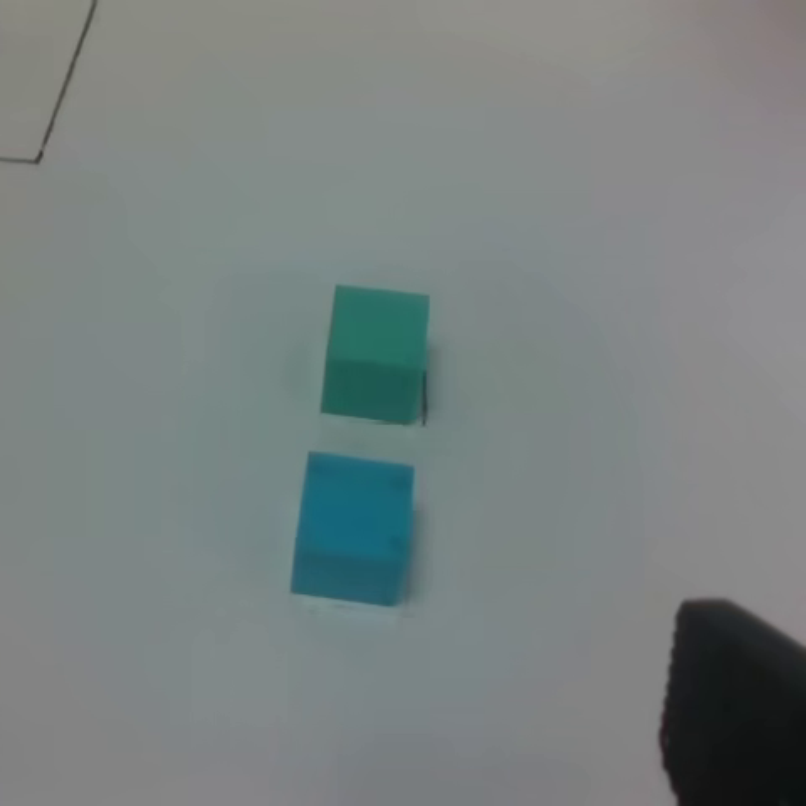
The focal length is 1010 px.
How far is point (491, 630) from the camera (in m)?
0.370
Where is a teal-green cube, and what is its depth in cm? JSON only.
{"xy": [378, 351], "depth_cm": 39.9}
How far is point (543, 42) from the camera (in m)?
0.592
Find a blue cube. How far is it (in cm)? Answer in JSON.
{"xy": [353, 526], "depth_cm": 36.2}
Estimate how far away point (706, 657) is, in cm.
10.9
